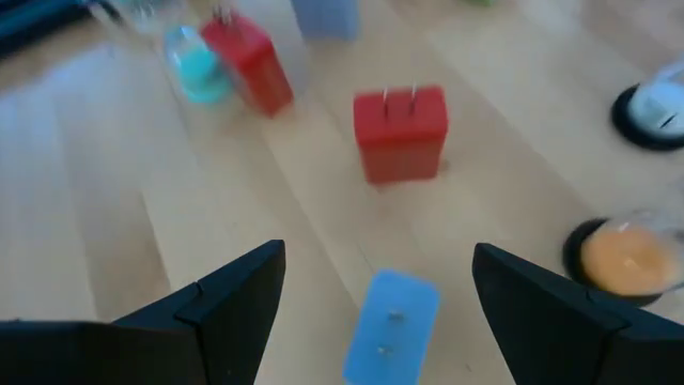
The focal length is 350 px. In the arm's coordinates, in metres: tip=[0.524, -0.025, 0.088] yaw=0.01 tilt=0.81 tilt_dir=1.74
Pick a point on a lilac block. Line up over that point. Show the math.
Lilac block: pixel (390, 327)
Spot straight below the gripper: (384, 280)
Offset right in the picture ≈ 0.001 m
Offset up in the picture ≈ -0.018 m
Picture right, in the arm's axes = (cos(yaw), sin(yaw)) = (cos(0.01), sin(0.01)) = (1.000, 0.010)
Picture up, in the arm's axes = (-sin(yaw), cos(yaw)) = (-0.010, 1.000)
Move = offset right × picture right + offset up × picture up = 0.001 × (1.000, 0.010) + (-0.018) × (-0.010, 1.000) = (0.001, -0.018) m
Goal = tip + move = (0.524, -0.025) + (0.001, -0.018) = (0.525, -0.043) m
Length of the move = √(0.001² + (-0.018)²) = 0.018 m
Lined up already (within 0.02 m)? 0.018 < 0.02, so yes
